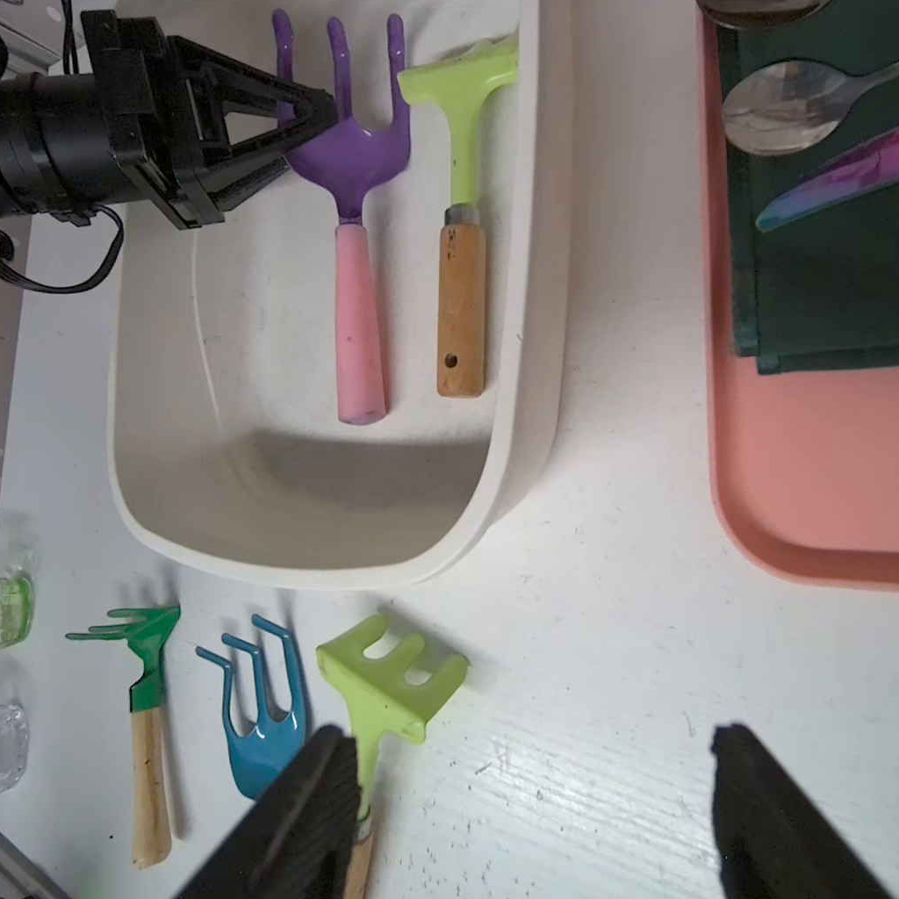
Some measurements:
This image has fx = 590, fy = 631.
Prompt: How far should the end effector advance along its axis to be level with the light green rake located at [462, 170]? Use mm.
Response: Approximately 258 mm

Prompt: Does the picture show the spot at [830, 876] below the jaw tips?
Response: Yes

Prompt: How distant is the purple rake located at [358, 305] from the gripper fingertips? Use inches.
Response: Approximately 10.8 in

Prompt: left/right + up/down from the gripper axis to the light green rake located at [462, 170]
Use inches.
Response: Left: 1.4 in; up: 2.3 in

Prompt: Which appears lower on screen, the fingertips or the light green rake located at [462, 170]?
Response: The fingertips

